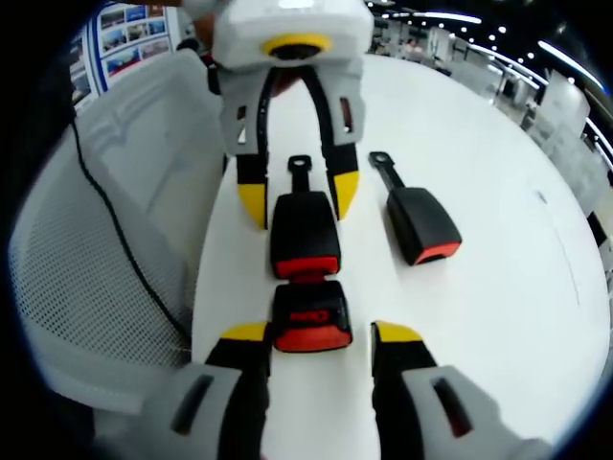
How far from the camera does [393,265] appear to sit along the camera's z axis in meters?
0.162

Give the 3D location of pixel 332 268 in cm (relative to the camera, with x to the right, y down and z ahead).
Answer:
(1.5, 2.4, 14.3)

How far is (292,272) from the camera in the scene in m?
0.141

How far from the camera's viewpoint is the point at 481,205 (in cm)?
19.8

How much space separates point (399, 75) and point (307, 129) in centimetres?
72.6

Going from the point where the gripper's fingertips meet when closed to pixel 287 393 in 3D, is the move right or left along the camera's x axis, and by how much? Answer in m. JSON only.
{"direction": "left", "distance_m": 0.021}

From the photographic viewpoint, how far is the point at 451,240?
0.139m

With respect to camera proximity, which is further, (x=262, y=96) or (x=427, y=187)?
(x=427, y=187)

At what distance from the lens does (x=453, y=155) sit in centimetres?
25.8

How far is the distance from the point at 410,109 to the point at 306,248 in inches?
17.00

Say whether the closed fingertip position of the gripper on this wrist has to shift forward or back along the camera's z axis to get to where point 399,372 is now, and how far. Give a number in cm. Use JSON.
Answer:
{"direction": "back", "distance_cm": 7.2}

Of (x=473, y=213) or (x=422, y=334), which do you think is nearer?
(x=422, y=334)

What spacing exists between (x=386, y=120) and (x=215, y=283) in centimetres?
37.0

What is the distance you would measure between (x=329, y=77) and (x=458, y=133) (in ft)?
1.272

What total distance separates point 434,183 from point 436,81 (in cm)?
92.5

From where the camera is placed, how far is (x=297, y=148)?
0.841 ft

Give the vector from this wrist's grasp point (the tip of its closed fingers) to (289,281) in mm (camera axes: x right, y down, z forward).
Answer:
(-20, -28, 20)

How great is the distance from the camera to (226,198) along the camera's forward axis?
0.684ft

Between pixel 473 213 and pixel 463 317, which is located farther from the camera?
pixel 473 213

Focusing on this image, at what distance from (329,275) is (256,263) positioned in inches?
2.47

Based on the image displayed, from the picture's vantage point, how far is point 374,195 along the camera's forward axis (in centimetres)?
20.5

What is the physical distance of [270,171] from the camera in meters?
0.231

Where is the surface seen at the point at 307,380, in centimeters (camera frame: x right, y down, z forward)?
(-0.3, 10.2, 11.5)

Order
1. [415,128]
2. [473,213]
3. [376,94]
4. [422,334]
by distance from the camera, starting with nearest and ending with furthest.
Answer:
[422,334]
[473,213]
[415,128]
[376,94]

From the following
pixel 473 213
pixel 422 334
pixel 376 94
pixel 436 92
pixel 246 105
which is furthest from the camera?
pixel 436 92

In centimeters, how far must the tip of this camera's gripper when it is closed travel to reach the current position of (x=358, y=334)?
3.3

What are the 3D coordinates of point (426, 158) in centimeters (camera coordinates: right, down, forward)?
(16.8, -11.2, 24.7)
